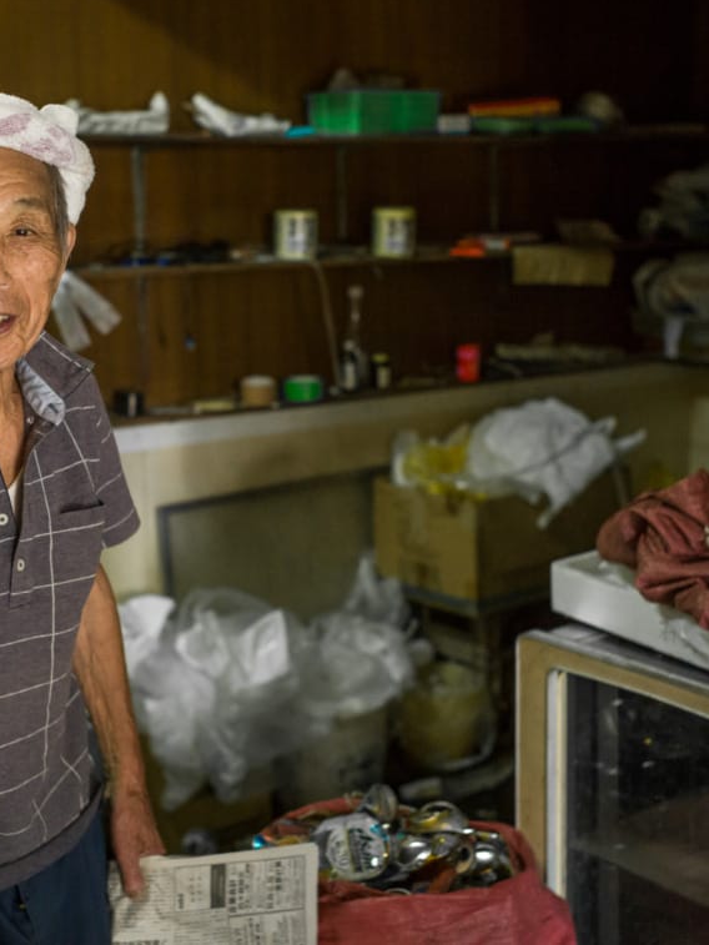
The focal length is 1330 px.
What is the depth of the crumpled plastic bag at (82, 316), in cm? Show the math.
Opposite edges: (62, 274), (110, 333)
True size ≈ 21.1 cm
Apparent size = √((110 − 62)² + (333 − 274)²) = 76 px
Distance = focal length × true size / apparent size = 1330 × 21.1 / 76 = 369.3 cm
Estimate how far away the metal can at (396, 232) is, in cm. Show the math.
Opposite edges: (393, 206), (393, 258)
True size ≈ 16.8 cm
Apparent size = 258 − 206 = 52 px
Distance = focal length × true size / apparent size = 1330 × 16.8 / 52 = 429.7 cm
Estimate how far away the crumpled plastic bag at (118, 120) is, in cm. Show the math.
Opposite edges: (77, 121), (170, 112)
True size ≈ 25.1 cm
Apparent size = √((170 − 77)² + (121 − 112)²) = 93 px
Distance = focal length × true size / apparent size = 1330 × 25.1 / 93 = 359.0 cm
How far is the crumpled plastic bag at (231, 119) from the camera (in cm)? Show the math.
Opposite edges: (189, 102), (286, 132)
True size ≈ 29.2 cm
Apparent size = √((286 − 189)² + (132 − 102)²) = 102 px
Distance = focal length × true size / apparent size = 1330 × 29.2 / 102 = 380.7 cm
